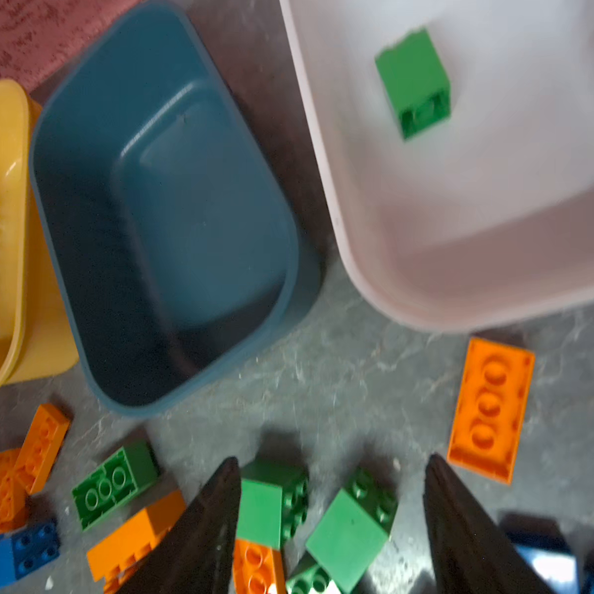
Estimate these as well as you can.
Input: Trimming the image upward from its lower edge, which of the square green brick at (411, 69) or the orange brick at (497, 374) is the last to be trimmed off?
Output: The square green brick.
Input: In the camera's view, which way, left or right, should the square green brick at (411, 69) be pushed to move it toward the gripper?
Output: Left.
Input: If you read the image row by row starting at the top edge, which of the orange brick at (497, 374) or the square green brick at (411, 69) comes up first?
Output: The square green brick.
Input: From the camera's view, which side of the square green brick at (411, 69), left or right, is farther from the gripper?
Output: Right.
